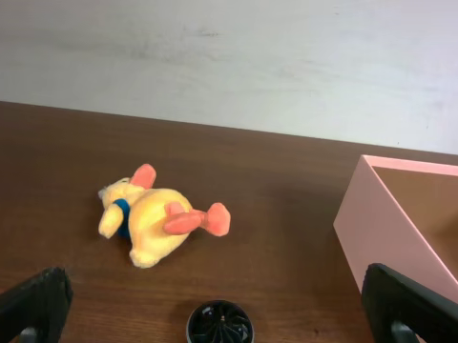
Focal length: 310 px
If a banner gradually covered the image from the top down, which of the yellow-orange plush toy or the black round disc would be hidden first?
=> The yellow-orange plush toy
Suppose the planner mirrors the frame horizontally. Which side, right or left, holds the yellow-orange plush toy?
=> Right
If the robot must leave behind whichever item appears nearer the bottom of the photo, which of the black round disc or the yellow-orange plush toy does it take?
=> The yellow-orange plush toy
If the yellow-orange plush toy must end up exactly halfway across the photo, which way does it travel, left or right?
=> Right
